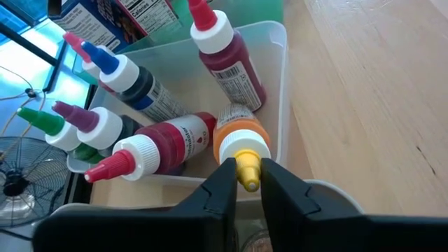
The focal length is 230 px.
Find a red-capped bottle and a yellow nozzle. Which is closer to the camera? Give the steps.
Red-capped bottle: pixel (225, 57), depth ≈ 15.5 cm
Yellow nozzle: pixel (246, 156), depth ≈ 10.8 cm
Compare the depths: 10.8 < 15.5
Answer: yellow nozzle
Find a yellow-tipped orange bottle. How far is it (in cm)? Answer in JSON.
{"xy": [241, 142], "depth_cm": 11.4}
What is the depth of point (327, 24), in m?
0.234
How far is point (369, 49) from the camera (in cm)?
20.4
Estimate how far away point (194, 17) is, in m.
0.140
